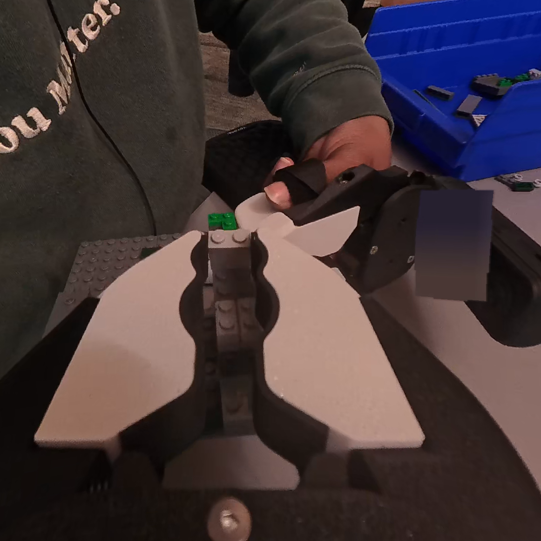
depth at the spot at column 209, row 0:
34.7 cm
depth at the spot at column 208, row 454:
21.3 cm
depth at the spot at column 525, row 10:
48.4 cm
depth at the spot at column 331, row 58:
30.9 cm
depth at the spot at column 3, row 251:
16.6 cm
